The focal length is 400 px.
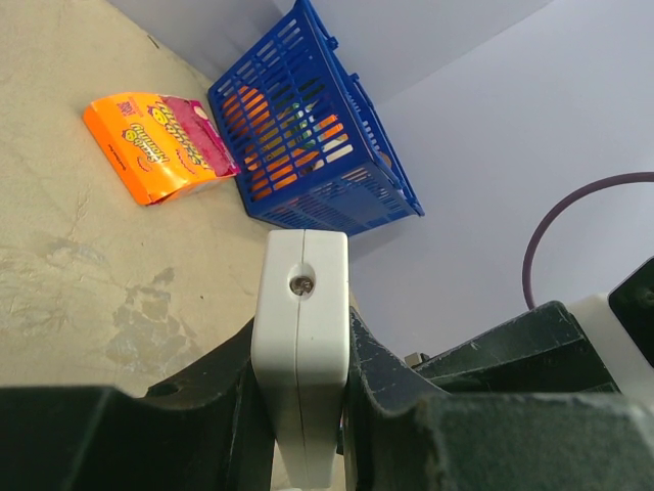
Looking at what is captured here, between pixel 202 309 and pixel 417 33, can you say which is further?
pixel 417 33

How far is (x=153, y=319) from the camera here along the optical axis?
33.5 cm

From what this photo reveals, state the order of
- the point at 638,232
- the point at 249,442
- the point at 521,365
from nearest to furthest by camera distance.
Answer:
the point at 249,442, the point at 521,365, the point at 638,232

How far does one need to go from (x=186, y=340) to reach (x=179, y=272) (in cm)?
7.0

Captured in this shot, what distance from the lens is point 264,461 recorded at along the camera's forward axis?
0.099 meters

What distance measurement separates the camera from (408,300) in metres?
0.874

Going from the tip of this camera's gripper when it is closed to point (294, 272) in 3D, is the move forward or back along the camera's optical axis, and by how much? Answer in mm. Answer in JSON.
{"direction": "back", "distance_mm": 61}

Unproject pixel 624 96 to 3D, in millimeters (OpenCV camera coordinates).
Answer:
(563, -294, 761)

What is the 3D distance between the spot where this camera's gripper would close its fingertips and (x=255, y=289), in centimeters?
37.1

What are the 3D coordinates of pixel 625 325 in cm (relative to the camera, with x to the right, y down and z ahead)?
(13.8, 3.6, 18.6)

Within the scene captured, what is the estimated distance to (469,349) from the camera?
0.609ft

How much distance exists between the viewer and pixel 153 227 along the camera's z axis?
1.267ft

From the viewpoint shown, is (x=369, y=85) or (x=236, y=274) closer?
(x=236, y=274)

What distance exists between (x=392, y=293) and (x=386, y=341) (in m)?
0.106

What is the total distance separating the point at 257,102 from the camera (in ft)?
1.901

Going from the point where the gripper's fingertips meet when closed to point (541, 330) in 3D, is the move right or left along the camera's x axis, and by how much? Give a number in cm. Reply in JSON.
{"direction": "right", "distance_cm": 10.5}

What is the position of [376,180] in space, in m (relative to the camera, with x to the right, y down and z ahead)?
(0.062, -0.098, 0.575)

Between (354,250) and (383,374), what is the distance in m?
0.852

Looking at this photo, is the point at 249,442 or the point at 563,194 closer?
the point at 249,442

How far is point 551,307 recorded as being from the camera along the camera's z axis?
18.9cm

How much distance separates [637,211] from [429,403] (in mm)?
894

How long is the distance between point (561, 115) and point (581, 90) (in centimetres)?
6.0

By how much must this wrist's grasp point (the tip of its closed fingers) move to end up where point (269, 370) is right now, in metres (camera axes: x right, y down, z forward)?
(-0.005, 0.000, -0.067)

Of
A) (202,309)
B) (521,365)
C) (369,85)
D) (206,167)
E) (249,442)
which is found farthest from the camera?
(369,85)

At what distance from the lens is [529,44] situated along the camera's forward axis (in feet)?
2.764

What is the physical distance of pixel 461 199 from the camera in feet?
2.814

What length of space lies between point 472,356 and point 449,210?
0.720 m
